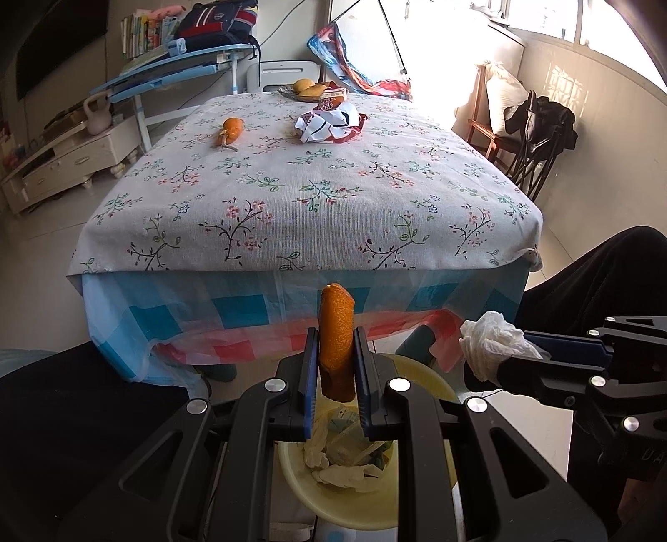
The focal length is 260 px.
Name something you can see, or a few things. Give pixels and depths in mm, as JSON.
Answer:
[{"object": "floral cloth", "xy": [313, 188], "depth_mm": 200}, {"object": "tissue", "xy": [488, 345], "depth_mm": 97}, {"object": "wooden chair", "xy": [500, 134], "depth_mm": 976}, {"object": "pale yellow trash bin", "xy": [433, 384], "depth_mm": 280}]

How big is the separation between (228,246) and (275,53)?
1.454m

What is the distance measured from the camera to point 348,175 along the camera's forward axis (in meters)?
0.220

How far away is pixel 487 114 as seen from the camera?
3.614 feet

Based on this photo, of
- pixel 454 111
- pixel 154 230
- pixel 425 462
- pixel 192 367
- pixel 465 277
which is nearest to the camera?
pixel 425 462

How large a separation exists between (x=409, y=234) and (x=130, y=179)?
29.3cm

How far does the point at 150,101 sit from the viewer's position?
98.1 cm

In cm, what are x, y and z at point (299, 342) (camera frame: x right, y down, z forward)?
(-4.5, 10.1, 35.0)

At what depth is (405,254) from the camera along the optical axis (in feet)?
0.674

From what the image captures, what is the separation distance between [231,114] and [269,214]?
32.6 cm

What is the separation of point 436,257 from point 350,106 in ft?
0.655

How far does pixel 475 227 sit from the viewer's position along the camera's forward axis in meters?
0.201

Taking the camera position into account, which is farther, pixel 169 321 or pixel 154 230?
pixel 169 321

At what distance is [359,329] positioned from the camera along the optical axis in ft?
0.376

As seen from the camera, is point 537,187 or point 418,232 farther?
point 537,187

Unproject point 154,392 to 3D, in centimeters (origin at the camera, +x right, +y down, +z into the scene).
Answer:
(-22.3, 15.3, 24.0)

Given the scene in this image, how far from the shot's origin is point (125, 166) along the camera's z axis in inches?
42.03

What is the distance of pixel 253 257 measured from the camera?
18.6 cm
